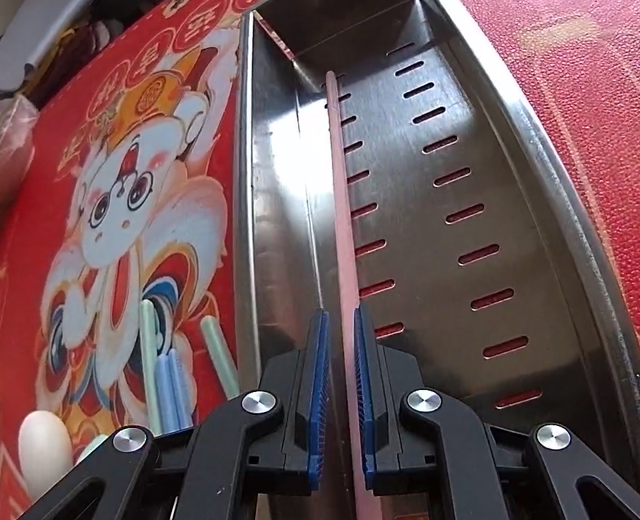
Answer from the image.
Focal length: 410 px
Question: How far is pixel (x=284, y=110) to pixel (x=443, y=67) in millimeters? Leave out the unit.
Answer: 75

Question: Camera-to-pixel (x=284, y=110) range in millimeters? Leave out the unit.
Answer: 181

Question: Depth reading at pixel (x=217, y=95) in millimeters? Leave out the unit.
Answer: 246

